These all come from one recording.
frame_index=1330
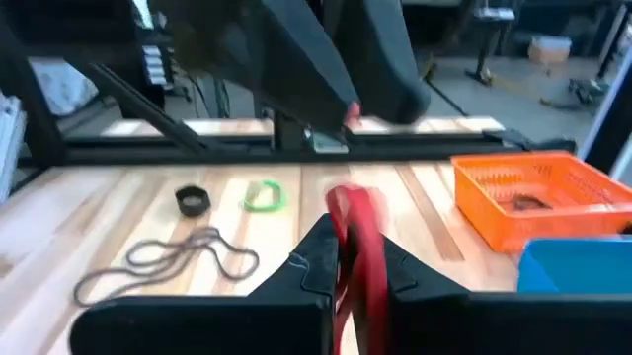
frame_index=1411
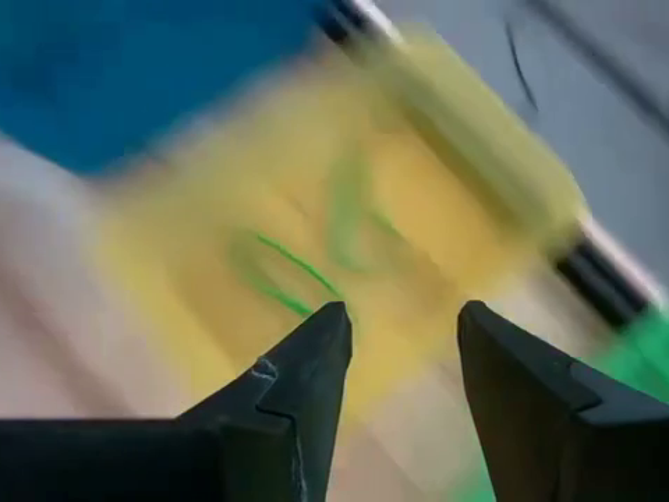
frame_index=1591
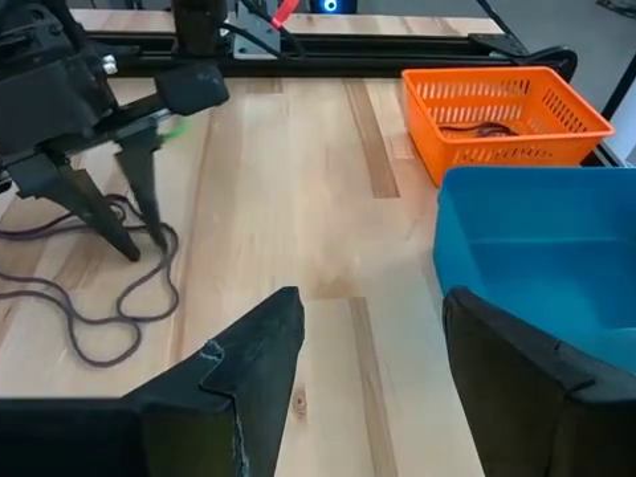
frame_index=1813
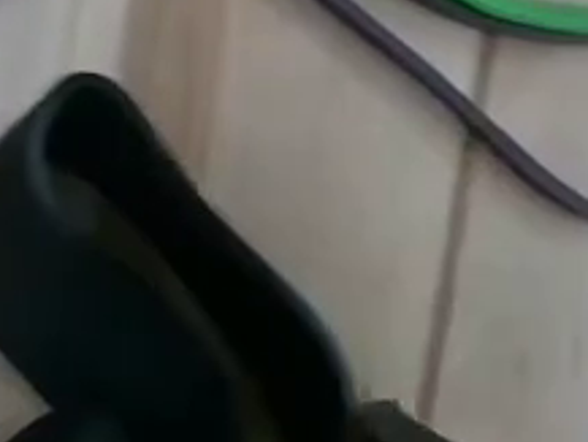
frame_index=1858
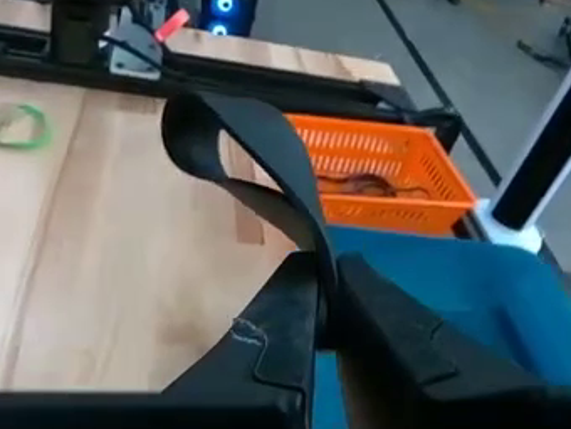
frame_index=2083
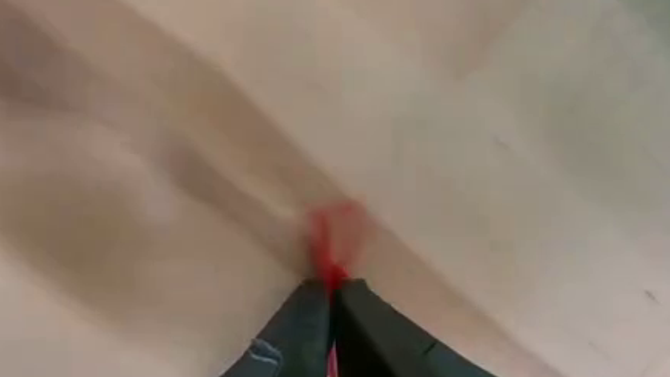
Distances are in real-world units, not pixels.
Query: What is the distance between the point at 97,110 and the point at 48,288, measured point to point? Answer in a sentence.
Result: distance from the point at 97,110 to the point at 48,288 is roughly 42 mm
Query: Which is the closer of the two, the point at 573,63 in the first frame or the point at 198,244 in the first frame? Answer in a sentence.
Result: Between the point at 198,244 in the first frame and the point at 573,63 in the first frame, the nearer to the camera turns out to be the point at 198,244 in the first frame.
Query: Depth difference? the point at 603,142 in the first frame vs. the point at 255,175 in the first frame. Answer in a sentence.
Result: The additional distance from the camera to the point at 603,142 in the first frame, beyond the point at 255,175 in the first frame, is 889 mm.
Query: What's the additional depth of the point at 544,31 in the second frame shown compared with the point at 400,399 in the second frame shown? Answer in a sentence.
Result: Relative to the camera, the point at 544,31 in the second frame shown is deeper than the point at 400,399 in the second frame shown by 1120 mm.
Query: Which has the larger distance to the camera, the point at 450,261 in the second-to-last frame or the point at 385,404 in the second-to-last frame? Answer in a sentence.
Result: Of the point at 450,261 in the second-to-last frame and the point at 385,404 in the second-to-last frame, the camera is farther from the point at 450,261 in the second-to-last frame.
